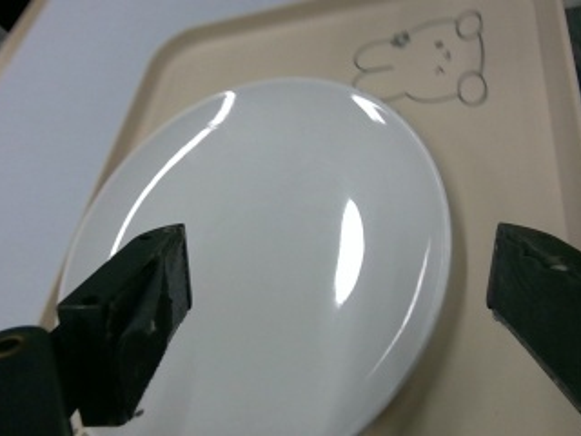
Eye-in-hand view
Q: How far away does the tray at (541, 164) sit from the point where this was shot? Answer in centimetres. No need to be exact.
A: The tray at (541, 164) sits about 17 cm away.
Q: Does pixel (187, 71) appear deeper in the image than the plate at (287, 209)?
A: Yes.
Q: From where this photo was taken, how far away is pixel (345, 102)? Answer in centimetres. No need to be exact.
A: The depth is 22 cm.
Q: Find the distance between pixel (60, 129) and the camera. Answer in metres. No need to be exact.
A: Roughly 0.33 m.
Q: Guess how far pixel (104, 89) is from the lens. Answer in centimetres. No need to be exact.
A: It's 33 cm away.
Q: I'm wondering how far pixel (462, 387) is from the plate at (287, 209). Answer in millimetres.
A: I get 113 mm.
